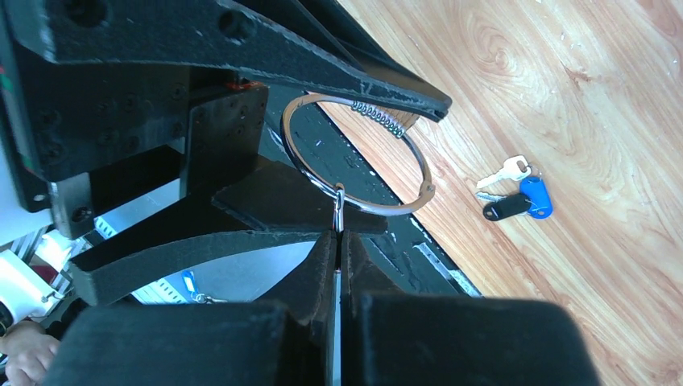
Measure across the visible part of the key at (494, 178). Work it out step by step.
True size ≈ 5.3 cm
Edges: (477, 187), (527, 162)
Apparent size = √((527 − 477)² + (187 − 162)²) = 56 px
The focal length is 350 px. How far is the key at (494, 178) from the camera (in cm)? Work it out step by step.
Distance from the camera = focal length × true size / apparent size = 350 × 5.3 / 56 = 33.1 cm
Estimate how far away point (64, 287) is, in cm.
78.5
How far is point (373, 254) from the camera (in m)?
0.45
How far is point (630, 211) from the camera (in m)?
0.33
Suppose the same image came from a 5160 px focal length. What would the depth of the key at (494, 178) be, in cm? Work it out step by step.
Distance from the camera = focal length × true size / apparent size = 5160 × 5.3 / 56 = 488.4 cm
